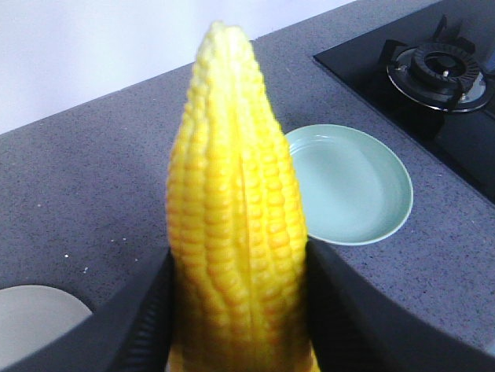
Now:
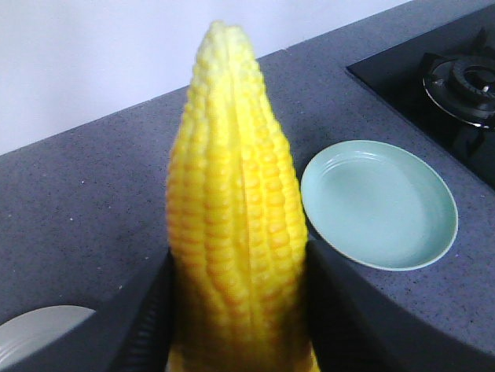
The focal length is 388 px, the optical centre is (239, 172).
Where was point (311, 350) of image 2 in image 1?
moved
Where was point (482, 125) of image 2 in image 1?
[441, 108]
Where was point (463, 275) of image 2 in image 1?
[418, 249]
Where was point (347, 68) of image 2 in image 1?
[314, 56]
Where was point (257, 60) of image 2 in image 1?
hidden
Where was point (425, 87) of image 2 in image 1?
[388, 74]
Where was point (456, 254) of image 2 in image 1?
[413, 230]
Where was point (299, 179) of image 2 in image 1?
hidden
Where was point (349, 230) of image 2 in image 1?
[310, 209]
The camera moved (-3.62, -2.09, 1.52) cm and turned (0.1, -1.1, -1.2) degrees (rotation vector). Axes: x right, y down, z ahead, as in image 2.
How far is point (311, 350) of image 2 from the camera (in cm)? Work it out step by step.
Same point in image 1: it moved, so can't triangulate
Depth by eye ≈ 11.0 cm
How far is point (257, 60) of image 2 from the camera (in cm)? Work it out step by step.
Same point in image 1: hidden, so can't triangulate
Depth by eye ≈ 69.8 cm
